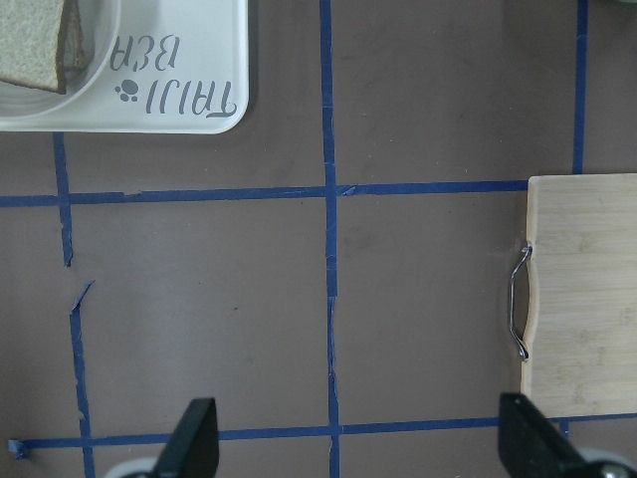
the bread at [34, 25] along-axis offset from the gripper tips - 234 mm
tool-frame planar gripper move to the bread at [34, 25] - Left: 246 mm, up: 212 mm
